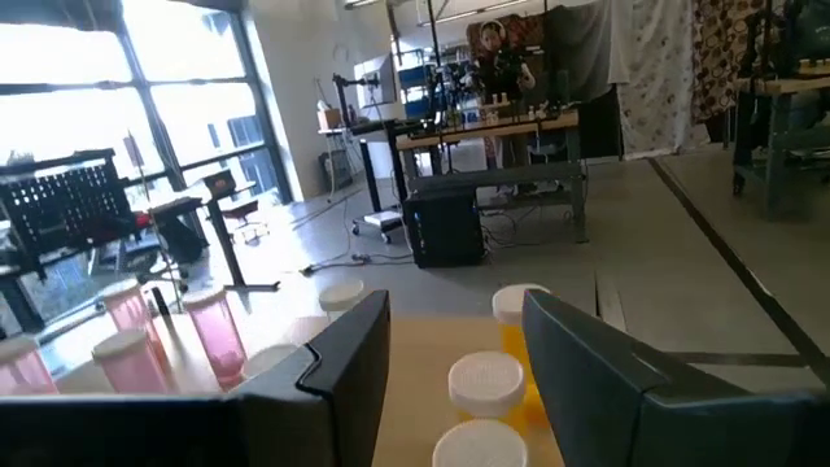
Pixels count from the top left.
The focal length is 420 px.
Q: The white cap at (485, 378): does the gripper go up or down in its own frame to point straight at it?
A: Down.
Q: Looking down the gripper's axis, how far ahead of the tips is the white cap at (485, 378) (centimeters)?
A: Approx. 4.1 centimeters.
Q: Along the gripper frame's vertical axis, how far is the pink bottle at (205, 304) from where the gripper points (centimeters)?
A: Down 7.9 centimeters.
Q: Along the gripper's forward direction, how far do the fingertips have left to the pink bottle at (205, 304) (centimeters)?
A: Approx. 13.6 centimeters.
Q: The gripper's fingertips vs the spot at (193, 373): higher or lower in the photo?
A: Higher.
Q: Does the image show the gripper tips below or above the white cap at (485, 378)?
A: Above.
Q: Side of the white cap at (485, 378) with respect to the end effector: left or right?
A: Right.
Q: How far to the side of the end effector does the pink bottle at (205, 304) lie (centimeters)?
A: Left 14.8 centimeters.
